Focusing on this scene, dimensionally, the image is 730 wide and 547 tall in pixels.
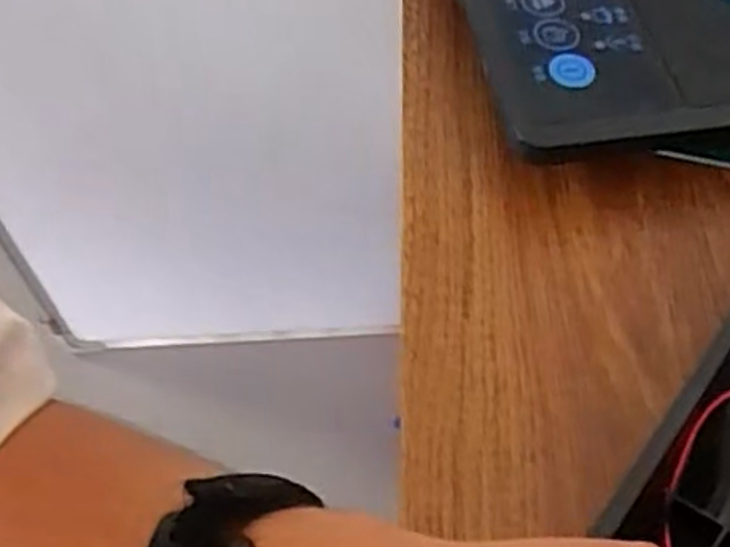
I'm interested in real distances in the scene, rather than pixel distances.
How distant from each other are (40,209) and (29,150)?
10.2cm

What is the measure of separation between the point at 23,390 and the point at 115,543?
78mm

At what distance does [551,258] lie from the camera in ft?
1.354

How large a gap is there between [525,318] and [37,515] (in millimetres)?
200

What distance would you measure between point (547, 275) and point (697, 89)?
116 millimetres

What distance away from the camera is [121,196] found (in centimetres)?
113.1

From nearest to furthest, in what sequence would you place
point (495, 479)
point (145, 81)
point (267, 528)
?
point (267, 528) < point (495, 479) < point (145, 81)

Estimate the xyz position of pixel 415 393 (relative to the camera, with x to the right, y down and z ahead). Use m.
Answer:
(0.021, 0.047, 0.376)

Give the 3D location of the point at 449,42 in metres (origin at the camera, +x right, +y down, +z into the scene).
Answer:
(0.045, -0.122, 0.492)

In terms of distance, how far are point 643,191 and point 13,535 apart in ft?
0.986

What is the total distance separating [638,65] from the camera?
17.16 inches

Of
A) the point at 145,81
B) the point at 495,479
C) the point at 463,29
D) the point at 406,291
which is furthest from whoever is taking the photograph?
the point at 145,81

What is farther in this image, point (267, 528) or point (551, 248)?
point (551, 248)

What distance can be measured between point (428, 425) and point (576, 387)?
63mm

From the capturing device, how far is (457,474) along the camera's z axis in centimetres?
35.9

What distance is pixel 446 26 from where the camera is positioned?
50.1 cm

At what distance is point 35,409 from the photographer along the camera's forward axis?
34.7 cm

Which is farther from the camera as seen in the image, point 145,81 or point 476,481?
point 145,81

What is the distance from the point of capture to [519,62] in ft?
1.472

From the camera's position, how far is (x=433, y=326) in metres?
0.402

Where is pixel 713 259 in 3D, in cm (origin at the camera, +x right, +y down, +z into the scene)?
(15.7, -0.6, 41.4)

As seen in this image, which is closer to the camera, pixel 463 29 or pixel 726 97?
pixel 726 97

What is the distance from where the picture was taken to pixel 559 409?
0.374 metres
